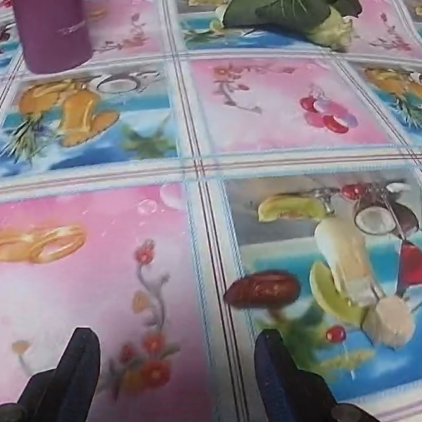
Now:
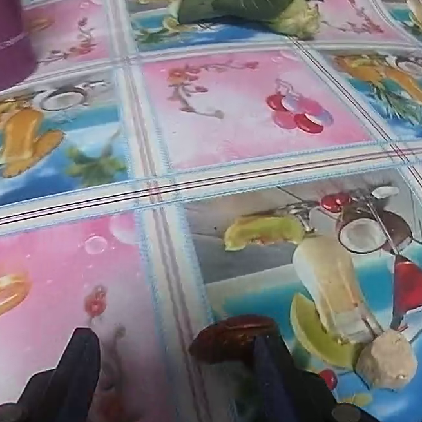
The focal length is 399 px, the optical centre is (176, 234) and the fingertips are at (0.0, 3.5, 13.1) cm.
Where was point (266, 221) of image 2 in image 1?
[293, 201]
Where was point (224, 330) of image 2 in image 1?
[253, 283]
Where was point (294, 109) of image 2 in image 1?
[324, 111]
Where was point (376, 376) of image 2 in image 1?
[379, 332]
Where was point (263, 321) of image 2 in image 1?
[286, 276]
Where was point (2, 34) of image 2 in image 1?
[65, 21]
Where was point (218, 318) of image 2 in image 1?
[248, 273]
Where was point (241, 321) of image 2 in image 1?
[268, 276]
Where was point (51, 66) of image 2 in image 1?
[106, 54]
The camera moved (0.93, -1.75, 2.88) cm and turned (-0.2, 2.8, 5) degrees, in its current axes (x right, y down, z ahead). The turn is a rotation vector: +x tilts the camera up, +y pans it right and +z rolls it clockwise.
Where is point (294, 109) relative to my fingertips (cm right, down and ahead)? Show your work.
In image 1: (324, 111)
Lens distortion: too large to triangulate
Depth by eye ≈ 23.4 cm
Right of the camera ≈ 7.4 cm
Down from the camera ≈ -7.9 cm
From the fingertips = (right, down, depth) - fingertips = (7.4, -7.9, 23.4) - (0.0, 3.5, 13.1) = (7.4, -11.4, 10.3) cm
Would the fingertips close on that exact spot? no
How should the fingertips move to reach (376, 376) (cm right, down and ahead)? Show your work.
In image 1: (379, 332)
Lens distortion: too large to triangulate
Depth by eye ≈ 12.0 cm
Right of the camera ≈ 7.0 cm
Down from the camera ≈ 4.9 cm
From the fingertips = (right, down, depth) - fingertips = (7.0, 4.9, 12.0) - (0.0, 3.5, 13.1) = (7.0, 1.4, -1.1) cm
Would the fingertips close on that exact spot? no
